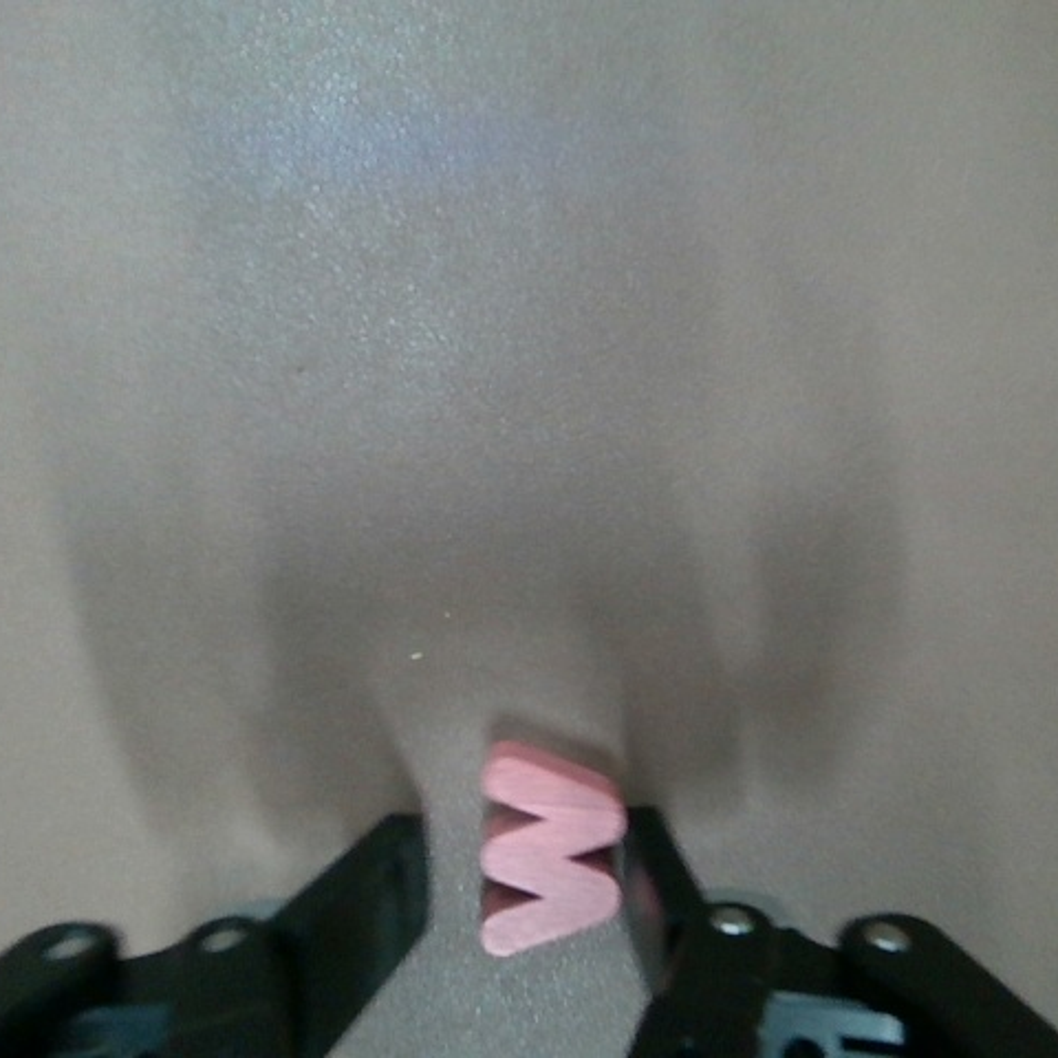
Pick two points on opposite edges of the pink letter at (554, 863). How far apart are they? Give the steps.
True span: about 3.2 cm
Opposite edges: (554, 752), (554, 940)
Apparent span = 940 - 752 = 188 px
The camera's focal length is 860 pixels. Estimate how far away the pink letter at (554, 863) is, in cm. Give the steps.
Depth = focal length * true span / apparent span = 860 * 3.2 / 188 = 14.6 cm
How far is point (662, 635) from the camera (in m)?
0.149
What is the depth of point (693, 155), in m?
0.140
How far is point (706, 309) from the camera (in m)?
0.143
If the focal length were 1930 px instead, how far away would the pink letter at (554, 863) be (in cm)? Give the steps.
Depth = focal length * true span / apparent span = 1930 * 3.2 / 188 = 32.9 cm
